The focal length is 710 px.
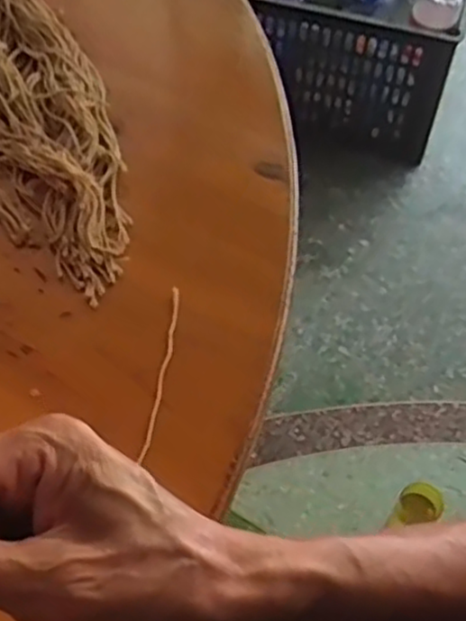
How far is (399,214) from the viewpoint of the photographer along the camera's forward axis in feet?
5.25

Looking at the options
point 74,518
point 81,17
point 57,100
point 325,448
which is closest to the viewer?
point 74,518

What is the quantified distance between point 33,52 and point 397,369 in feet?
3.13

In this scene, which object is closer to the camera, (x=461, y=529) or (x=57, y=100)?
(x=461, y=529)

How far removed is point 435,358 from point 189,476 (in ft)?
3.51

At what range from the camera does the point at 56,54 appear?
1.907ft

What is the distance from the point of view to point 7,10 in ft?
1.99

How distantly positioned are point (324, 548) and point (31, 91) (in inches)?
16.33

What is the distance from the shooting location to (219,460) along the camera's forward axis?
0.39m

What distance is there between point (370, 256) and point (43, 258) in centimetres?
110.6

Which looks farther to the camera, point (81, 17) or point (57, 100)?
point (81, 17)

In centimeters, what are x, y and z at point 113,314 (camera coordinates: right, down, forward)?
(-7.4, 0.6, 45.4)

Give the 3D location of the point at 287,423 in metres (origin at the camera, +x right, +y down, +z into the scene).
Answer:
(0.098, 0.210, 1.279)

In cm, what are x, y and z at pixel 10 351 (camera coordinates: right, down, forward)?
(-13.3, 2.8, 43.4)

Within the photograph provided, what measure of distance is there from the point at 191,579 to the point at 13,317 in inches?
10.54

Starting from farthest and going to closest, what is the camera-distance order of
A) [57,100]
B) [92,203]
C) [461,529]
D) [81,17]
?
1. [81,17]
2. [57,100]
3. [92,203]
4. [461,529]

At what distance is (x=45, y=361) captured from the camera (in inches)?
17.02

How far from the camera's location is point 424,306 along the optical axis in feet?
4.83

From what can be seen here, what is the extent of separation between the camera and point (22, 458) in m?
0.23

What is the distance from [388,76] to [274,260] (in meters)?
1.16

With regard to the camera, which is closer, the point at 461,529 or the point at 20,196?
the point at 461,529

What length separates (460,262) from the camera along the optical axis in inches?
60.79

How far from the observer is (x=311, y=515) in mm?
1123
